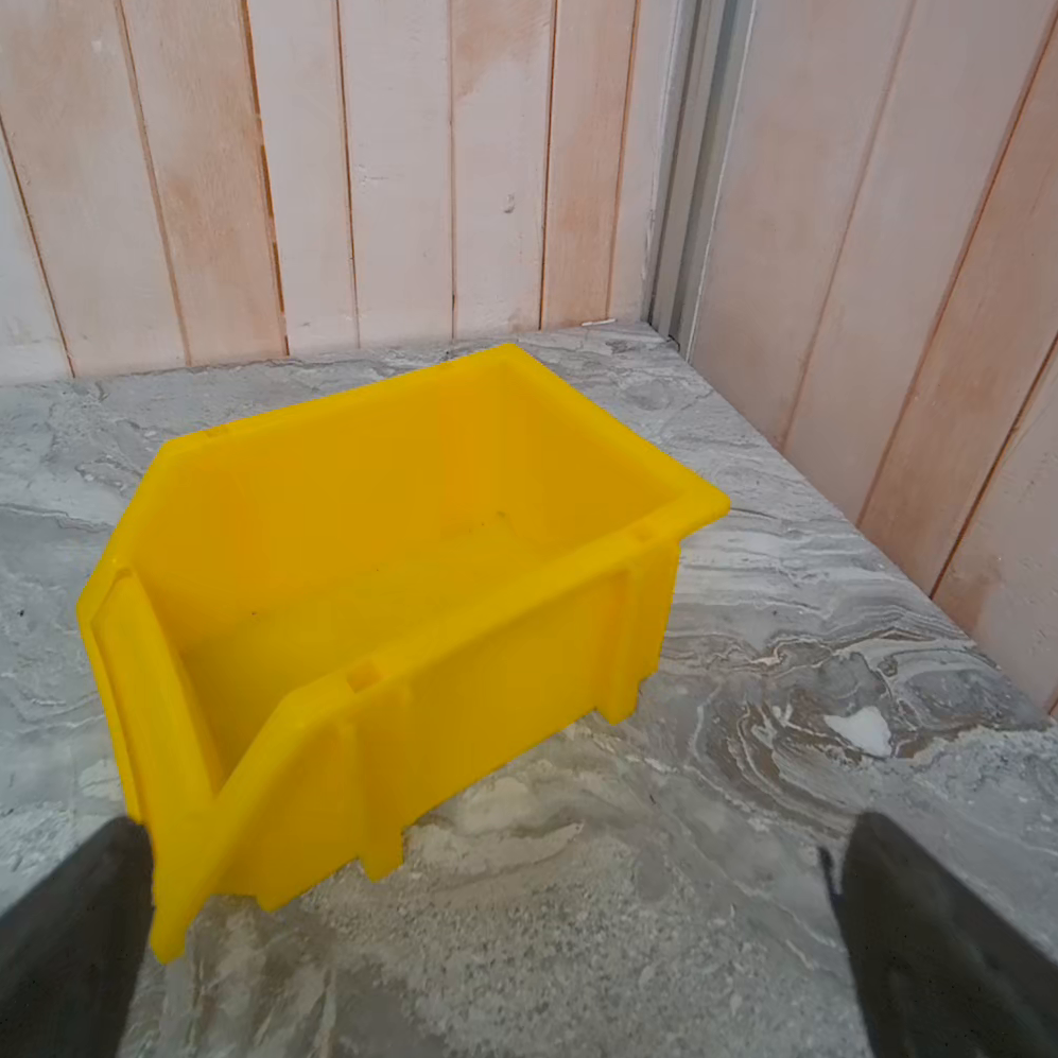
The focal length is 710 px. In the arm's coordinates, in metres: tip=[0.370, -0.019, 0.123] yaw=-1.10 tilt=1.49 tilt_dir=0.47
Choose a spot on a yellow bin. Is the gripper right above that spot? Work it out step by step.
Yellow bin: at (382, 582)
Spot straight below the gripper: below the picture
Offset right in the picture ≈ -0.043 m
Offset up in the picture ≈ 0.172 m
Picture right, in the arm's axes = (cos(yaw), sin(yaw)) = (cos(-1.10), sin(-1.10)) = (0.454, -0.891)
Picture up, in the arm's axes = (-sin(yaw), cos(yaw)) = (0.891, 0.454)
Move = offset right · picture right + offset up · picture up = -0.043 · (0.454, -0.891) + 0.172 · (0.891, 0.454) = (0.134, 0.116) m
Goal = tip + move = (0.370, -0.019) + (0.134, 0.116) = (0.504, 0.097) m
Length of the move = √(0.134² + 0.116²) = 0.177 m
Lined up (within 0.02 m)? 0.177 ≥ 0.02, so no
